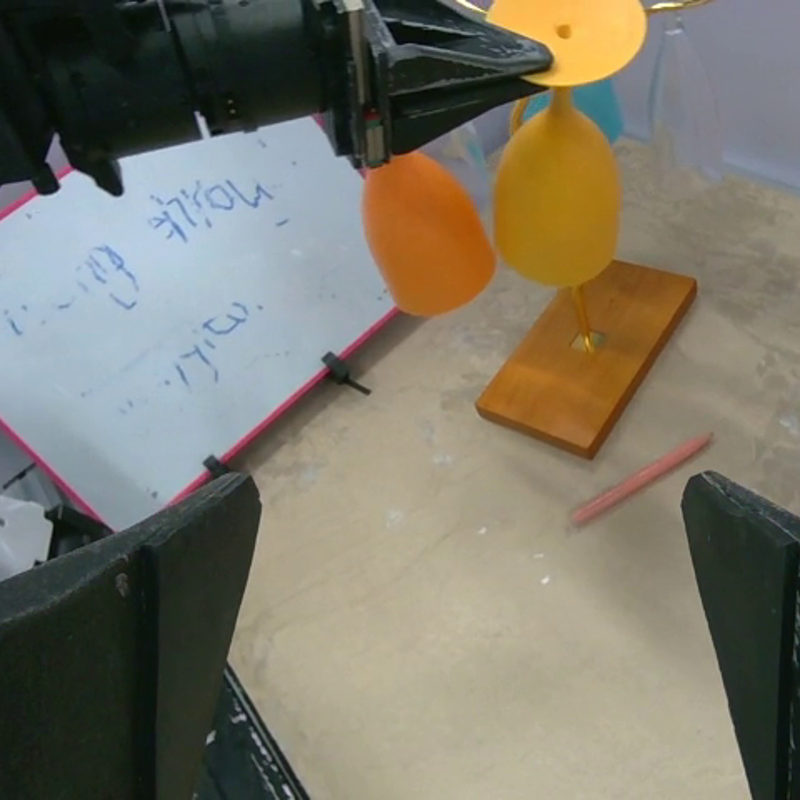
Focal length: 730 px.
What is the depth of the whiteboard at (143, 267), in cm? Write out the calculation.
Physical size ≈ 28.7 cm
Edges: (68, 177), (270, 419)
Size in the image = √((270 - 68)² + (419 - 177)²) = 315 px
Depth = focal length × physical size / size in the image = 730 × 28.7 / 315 = 66.5 cm
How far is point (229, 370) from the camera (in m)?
0.70
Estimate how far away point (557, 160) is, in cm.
40.2
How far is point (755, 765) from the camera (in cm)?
11.4
